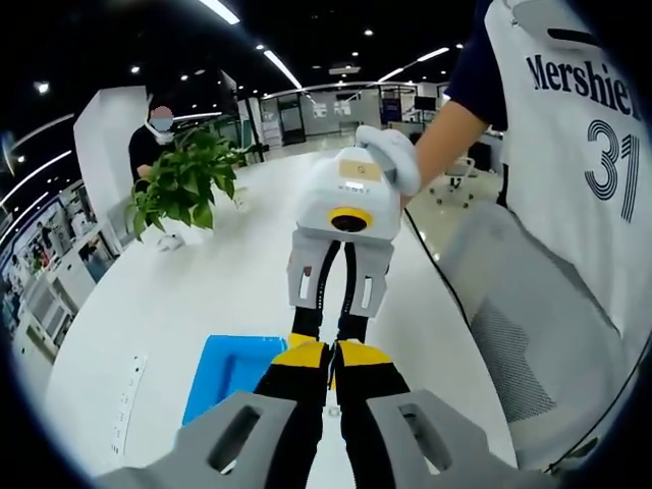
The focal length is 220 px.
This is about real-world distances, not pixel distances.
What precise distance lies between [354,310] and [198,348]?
30.6 centimetres

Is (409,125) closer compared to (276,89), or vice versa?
(409,125)

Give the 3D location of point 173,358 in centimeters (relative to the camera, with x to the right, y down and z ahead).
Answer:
(-27.8, 20.0, 27.1)

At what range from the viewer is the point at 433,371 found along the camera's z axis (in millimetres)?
228

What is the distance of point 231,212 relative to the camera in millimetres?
776

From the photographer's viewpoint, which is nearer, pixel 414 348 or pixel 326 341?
pixel 414 348

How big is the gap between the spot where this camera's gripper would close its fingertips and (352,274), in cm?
7.1

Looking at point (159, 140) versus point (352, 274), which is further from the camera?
point (159, 140)

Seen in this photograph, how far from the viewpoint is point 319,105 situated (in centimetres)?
526.8

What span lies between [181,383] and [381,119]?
21.866 ft

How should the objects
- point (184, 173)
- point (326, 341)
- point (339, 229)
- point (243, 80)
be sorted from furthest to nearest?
point (243, 80), point (184, 173), point (326, 341), point (339, 229)

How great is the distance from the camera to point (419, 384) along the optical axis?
0.714 ft

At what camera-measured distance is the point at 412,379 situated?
0.741 feet

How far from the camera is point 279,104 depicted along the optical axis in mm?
5239

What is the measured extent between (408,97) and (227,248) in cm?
668.1

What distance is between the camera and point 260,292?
0.400 m

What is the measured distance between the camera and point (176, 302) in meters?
0.393

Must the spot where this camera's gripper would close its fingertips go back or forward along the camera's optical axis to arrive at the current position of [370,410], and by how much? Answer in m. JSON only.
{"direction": "back", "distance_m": 0.067}

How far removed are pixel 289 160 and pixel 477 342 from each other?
1.565 metres

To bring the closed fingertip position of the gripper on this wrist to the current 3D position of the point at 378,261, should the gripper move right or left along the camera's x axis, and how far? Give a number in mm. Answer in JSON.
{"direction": "right", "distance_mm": 38}

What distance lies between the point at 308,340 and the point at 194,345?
28.2 cm

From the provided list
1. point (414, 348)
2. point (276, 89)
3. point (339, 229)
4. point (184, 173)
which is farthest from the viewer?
point (276, 89)

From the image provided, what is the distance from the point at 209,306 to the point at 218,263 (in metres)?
0.151

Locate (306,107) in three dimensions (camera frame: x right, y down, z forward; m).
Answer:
(-0.669, -4.028, 5.306)

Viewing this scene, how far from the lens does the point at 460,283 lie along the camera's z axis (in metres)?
0.341

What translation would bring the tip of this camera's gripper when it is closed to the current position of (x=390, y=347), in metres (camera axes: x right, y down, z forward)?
(0.084, 0.086, 0.157)

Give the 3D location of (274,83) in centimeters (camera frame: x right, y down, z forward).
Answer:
(-147.4, -440.3, 445.3)
